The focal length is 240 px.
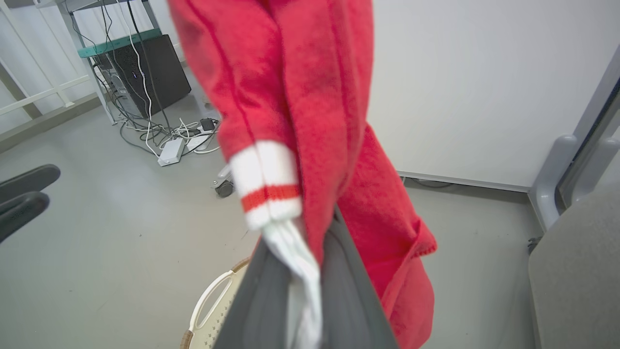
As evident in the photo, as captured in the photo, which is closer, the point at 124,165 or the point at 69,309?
the point at 69,309

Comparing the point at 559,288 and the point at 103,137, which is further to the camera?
the point at 103,137

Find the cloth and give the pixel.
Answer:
(300, 121)

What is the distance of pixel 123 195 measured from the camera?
985 millimetres

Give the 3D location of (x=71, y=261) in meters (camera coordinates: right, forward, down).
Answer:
(-0.778, 0.744, 0.290)

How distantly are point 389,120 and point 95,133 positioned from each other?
6.611ft

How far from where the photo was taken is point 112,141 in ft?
4.803

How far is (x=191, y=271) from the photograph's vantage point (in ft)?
2.134

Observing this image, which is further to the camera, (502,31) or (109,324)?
(109,324)

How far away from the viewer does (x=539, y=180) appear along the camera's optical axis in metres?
0.574

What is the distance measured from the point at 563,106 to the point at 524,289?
40.1 cm

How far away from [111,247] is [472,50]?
3.784 ft

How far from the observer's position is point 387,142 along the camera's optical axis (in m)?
0.685

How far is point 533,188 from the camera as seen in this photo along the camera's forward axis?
59.4cm

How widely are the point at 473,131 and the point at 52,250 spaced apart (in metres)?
1.394

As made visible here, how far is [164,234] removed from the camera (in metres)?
0.776

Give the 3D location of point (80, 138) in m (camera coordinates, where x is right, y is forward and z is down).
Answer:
(-1.606, 1.613, -0.248)

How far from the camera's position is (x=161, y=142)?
133.1 centimetres
